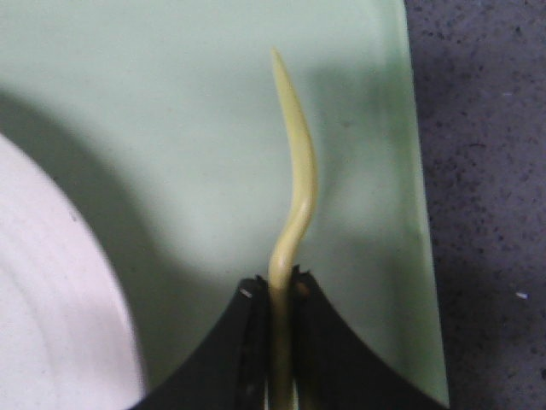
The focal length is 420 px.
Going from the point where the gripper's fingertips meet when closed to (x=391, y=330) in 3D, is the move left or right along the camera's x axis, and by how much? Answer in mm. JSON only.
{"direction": "right", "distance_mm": 39}

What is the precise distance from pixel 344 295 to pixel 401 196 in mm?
41

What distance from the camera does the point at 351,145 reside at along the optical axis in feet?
0.512

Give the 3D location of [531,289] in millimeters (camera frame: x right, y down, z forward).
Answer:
(94, 34, 153)

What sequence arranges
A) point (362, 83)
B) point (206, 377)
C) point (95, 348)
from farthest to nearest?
point (362, 83) > point (95, 348) > point (206, 377)

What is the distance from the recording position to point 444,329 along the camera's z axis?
15.1 centimetres

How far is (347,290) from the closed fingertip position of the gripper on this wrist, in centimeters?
4.1

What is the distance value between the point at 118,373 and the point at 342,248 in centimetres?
8.4

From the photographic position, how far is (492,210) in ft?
0.514

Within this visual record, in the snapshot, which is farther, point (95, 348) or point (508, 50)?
point (508, 50)

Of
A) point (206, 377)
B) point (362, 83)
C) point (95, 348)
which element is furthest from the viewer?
point (362, 83)

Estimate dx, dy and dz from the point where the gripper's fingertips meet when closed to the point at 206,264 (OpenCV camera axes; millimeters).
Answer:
(-26, -7, 33)

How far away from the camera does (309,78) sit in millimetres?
159

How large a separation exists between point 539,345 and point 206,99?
14.9cm

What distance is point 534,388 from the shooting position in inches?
5.85

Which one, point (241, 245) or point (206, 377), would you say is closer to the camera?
point (206, 377)

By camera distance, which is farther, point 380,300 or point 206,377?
point 380,300

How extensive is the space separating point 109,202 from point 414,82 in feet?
0.403

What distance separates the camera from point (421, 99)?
0.162 m

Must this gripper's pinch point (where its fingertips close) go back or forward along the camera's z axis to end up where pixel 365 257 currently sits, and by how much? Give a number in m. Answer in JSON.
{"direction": "forward", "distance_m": 0.034}

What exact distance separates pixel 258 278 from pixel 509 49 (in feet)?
0.443

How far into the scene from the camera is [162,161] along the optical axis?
0.507 feet

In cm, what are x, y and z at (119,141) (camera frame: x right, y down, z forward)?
(-5.6, -2.0, 15.5)

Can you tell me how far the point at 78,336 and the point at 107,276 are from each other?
3.3cm

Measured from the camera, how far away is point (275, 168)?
6.08 inches

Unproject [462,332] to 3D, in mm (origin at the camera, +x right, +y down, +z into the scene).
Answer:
(68, 49, 151)

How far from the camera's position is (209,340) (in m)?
0.082
